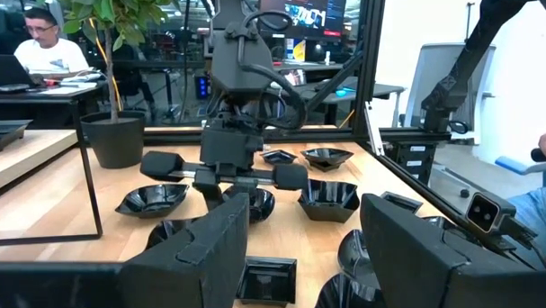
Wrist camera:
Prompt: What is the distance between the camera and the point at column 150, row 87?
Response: Approximately 123.4 in.

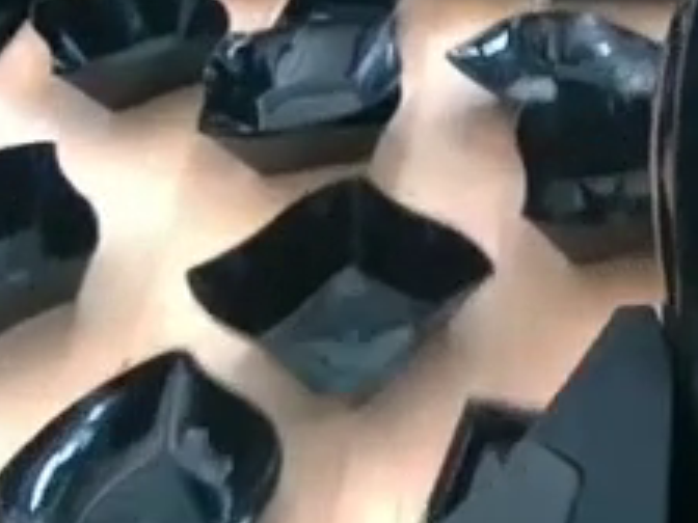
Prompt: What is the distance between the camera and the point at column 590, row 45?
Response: Approximately 19.6 in.

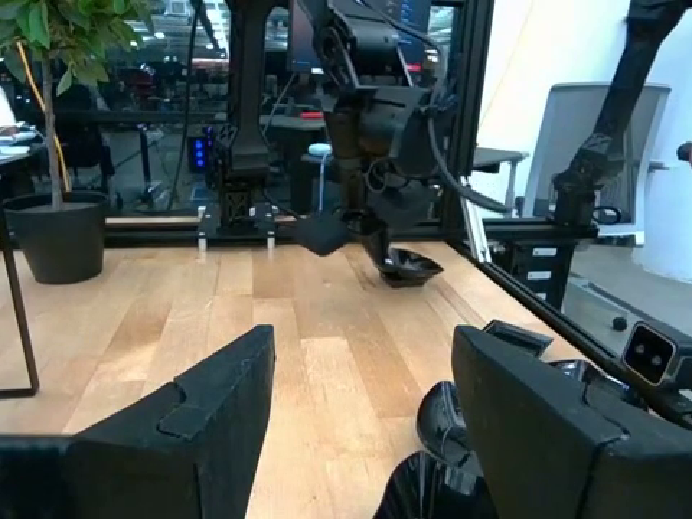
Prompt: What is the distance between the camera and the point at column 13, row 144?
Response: Approximately 75.5 in.

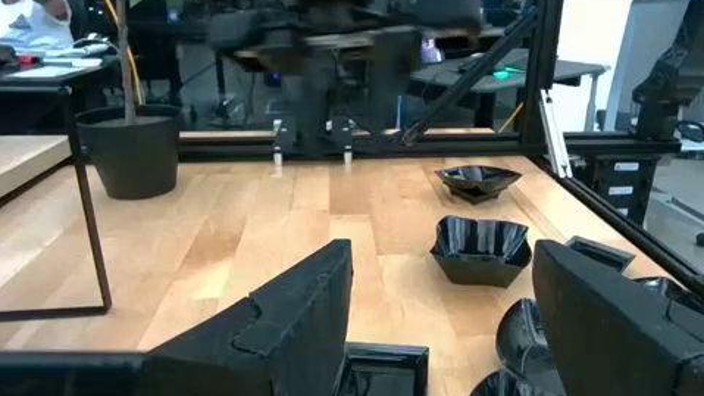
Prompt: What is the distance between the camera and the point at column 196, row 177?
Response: Approximately 28.0 in.

